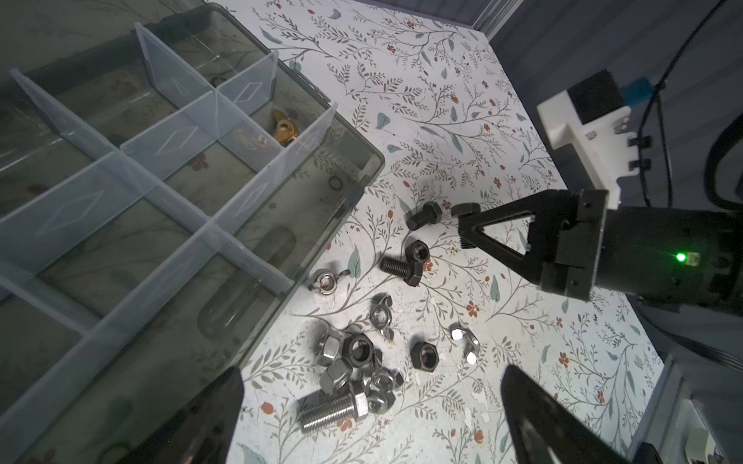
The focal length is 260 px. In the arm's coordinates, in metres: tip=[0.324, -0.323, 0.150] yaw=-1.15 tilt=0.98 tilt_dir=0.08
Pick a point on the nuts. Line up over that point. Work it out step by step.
Nuts: pixel (334, 350)
Spot straight below the gripper: (295, 368)
Error right in the picture ~ 0.023 m
Error up in the picture ~ 0.012 m
Picture right, in the arm's axes = (cos(yaw), sin(yaw)) = (cos(-1.15), sin(-1.15)) = (0.408, -0.913)
Picture up, in the arm's axes = (-sin(yaw), cos(yaw)) = (0.913, 0.408)
Move = error right * picture right + error up * picture up = 0.023 * (0.408, -0.913) + 0.012 * (0.913, 0.408) = (0.020, -0.016) m
Goal = tip + move = (0.324, -0.323) + (0.020, -0.016) = (0.344, -0.339) m
Length of the move = sqrt(0.020**2 + (-0.016)**2) = 0.026 m
Lined up to begin with (within 0.02 m)? 0.026 >= 0.02, so no
